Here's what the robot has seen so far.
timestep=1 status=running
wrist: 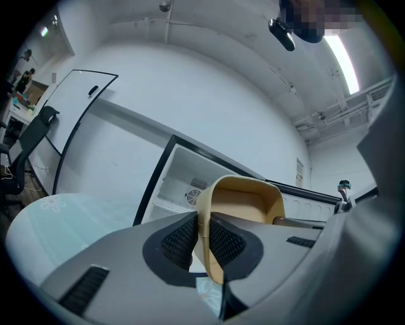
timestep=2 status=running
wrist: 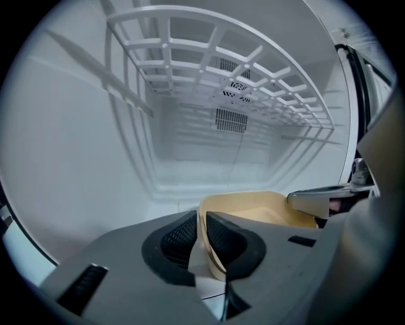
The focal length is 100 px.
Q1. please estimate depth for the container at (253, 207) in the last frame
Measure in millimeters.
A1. 147

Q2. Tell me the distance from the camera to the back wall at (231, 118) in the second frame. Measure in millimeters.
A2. 213

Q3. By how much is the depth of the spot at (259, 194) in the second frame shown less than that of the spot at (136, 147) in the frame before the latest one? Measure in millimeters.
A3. 651

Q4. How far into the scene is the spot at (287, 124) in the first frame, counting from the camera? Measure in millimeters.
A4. 1527

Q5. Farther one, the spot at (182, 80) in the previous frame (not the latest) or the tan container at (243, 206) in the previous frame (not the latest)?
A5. spot at (182, 80) in the previous frame (not the latest)

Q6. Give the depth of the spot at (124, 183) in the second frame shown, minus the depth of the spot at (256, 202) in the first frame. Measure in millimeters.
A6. -76

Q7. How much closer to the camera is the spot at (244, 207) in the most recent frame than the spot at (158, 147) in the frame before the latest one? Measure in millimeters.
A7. 719

